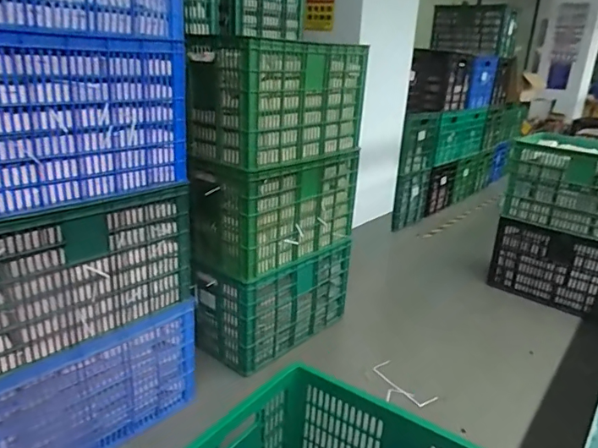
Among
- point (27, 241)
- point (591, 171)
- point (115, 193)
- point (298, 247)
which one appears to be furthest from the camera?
point (591, 171)

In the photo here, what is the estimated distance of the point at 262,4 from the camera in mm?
1890

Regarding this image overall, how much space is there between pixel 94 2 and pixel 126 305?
775 mm

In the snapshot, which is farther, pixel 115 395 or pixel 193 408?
pixel 193 408

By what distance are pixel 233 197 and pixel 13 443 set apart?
0.889 m

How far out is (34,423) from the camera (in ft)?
4.033

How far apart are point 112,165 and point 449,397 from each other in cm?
135.0

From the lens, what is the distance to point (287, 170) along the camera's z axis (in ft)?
5.342

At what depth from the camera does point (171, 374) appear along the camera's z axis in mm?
1545

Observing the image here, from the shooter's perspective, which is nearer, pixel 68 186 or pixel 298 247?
pixel 68 186

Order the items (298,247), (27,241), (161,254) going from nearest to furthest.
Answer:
(27,241) < (161,254) < (298,247)

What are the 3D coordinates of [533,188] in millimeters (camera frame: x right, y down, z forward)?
(1115, -171, 2243)

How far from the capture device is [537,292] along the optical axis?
2.351m

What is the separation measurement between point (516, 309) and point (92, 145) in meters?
2.034

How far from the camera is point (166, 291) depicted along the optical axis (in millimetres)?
1448

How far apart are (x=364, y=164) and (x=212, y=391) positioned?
1660mm

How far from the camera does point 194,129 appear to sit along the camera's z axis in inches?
63.62

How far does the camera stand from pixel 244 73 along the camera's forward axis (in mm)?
1409

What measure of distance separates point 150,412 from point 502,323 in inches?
61.81

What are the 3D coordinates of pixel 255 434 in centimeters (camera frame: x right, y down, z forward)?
(-10.5, 50.5, 112.9)

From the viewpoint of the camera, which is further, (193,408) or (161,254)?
(193,408)

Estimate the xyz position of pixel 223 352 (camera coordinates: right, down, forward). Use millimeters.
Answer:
(-288, 494, 1817)

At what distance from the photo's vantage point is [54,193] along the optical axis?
1.125m
